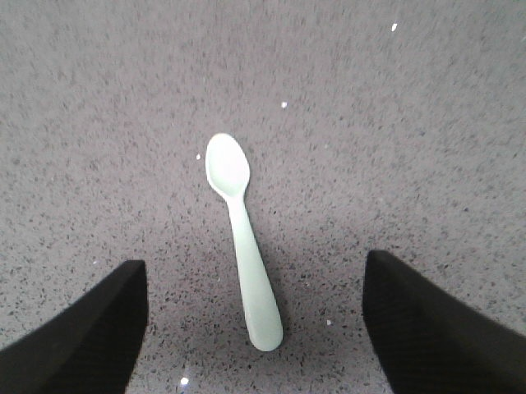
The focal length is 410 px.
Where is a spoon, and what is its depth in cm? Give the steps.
Pixel: (225, 162)
Opposite edges: (220, 134), (265, 350)
Size in pixels = √((265 - 220)² + (350 - 134)²) = 221 px
True size ≈ 16.4 cm
Depth = focal length × true size / size in pixels = 410 × 16.4 / 221 = 30.4 cm
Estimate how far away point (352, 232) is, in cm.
30.3
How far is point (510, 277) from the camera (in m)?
0.29
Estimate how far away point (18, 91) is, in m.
0.37
